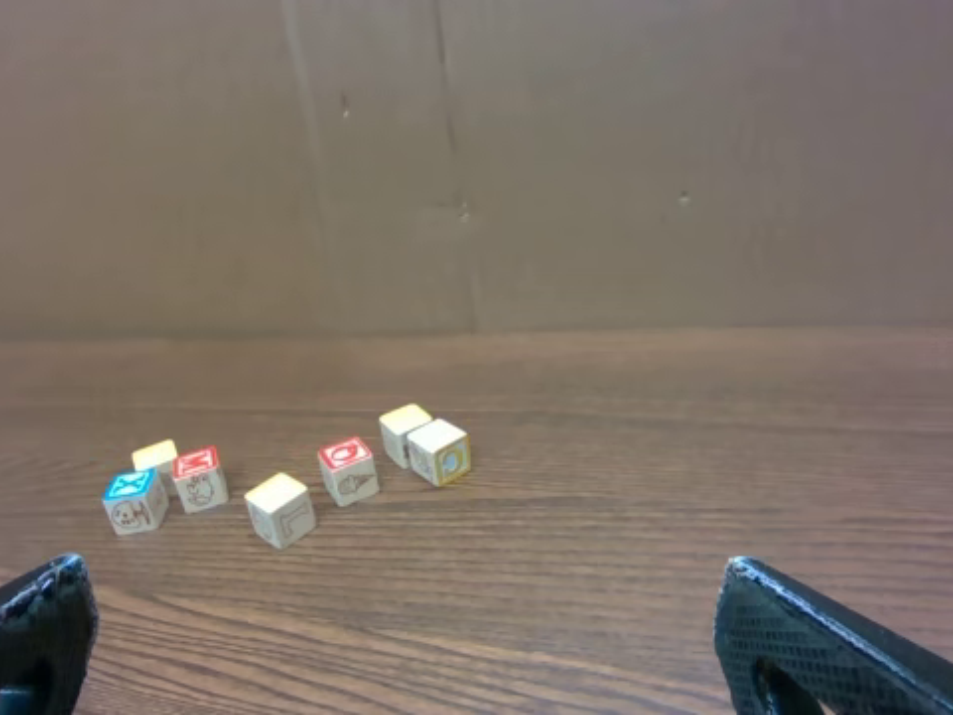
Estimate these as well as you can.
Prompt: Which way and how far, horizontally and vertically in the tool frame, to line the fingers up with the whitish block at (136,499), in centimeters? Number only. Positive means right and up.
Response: [-17.7, -19.2]

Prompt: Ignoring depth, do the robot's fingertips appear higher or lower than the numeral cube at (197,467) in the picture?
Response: lower

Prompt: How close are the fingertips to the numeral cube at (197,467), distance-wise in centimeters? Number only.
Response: 37.5

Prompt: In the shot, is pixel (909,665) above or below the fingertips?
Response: below

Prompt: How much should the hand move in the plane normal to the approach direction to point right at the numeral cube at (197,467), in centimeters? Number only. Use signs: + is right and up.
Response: [-14.2, -18.2]

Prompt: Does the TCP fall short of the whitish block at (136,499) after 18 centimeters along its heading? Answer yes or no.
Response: yes

